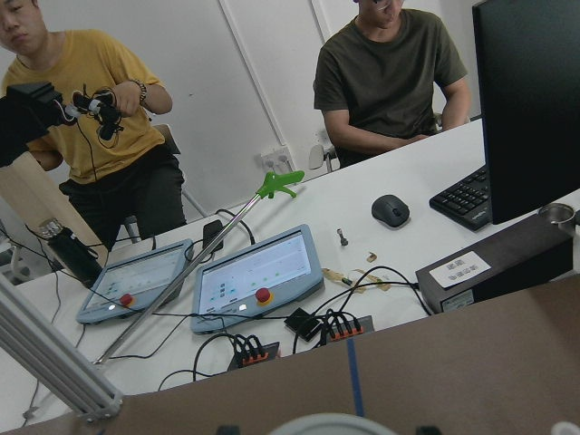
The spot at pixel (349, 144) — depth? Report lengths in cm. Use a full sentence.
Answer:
In this image, the depth of the spot at pixel (349, 144) is roughly 149 centimetres.
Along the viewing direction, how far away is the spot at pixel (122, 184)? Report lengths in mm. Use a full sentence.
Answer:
Relative to the camera, the spot at pixel (122, 184) sits at a depth of 1562 millimetres.
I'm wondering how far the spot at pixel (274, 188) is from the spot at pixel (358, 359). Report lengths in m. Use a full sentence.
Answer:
The vector from the spot at pixel (358, 359) to the spot at pixel (274, 188) has a length of 0.63 metres.
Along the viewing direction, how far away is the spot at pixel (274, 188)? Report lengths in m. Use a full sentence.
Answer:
Measured from the camera, the spot at pixel (274, 188) is 1.12 metres away.
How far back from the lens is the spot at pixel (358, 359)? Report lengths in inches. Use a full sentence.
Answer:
The camera sees the spot at pixel (358, 359) at a depth of 22 inches.
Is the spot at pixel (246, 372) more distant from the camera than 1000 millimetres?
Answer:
no
